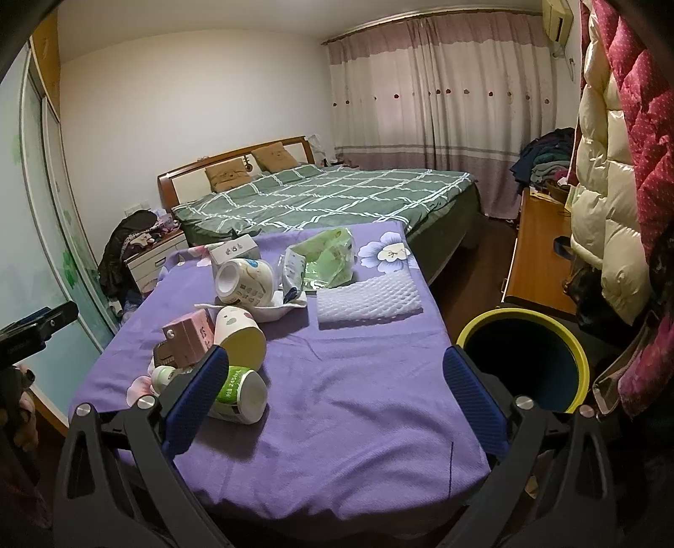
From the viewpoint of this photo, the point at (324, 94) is 10.0 ft away.
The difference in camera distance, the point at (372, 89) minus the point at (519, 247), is 6.3 ft.
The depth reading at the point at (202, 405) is 0.3 ft.
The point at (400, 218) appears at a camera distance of 3.6 ft.
